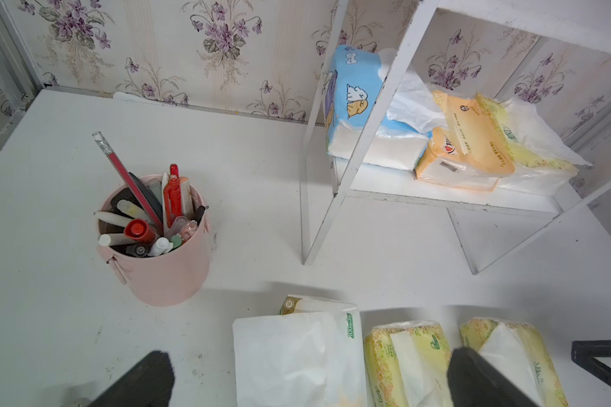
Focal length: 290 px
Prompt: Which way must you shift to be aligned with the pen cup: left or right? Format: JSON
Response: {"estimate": "left"}

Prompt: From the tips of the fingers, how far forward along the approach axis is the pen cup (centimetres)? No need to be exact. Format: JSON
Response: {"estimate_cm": 16}

